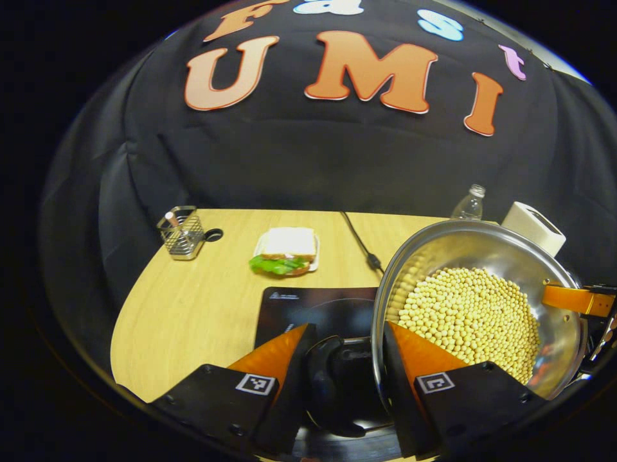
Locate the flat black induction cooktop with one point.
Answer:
[312, 308]

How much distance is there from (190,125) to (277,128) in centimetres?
28.3

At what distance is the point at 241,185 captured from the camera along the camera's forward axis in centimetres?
58.5

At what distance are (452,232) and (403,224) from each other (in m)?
0.395

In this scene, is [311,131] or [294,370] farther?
[311,131]

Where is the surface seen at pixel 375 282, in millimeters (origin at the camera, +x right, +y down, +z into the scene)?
(123, 110, 356)

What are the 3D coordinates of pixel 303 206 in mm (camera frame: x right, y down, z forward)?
(-18, -85, 621)

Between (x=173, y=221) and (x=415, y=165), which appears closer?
(x=173, y=221)

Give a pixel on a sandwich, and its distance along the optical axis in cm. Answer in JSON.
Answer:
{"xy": [287, 251], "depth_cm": 36.8}

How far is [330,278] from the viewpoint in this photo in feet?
1.201

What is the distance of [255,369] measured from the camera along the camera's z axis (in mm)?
76

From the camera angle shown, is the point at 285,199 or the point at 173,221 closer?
the point at 173,221

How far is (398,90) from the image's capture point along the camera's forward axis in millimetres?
373

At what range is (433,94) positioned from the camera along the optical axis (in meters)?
0.365

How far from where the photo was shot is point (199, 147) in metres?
0.508

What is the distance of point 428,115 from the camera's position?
411mm

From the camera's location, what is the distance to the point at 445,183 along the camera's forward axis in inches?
21.45

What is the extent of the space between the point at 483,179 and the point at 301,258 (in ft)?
2.290

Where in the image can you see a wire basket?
[182,232]

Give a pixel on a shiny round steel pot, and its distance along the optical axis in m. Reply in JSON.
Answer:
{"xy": [510, 256], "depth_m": 0.153}

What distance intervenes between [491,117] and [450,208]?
0.428m
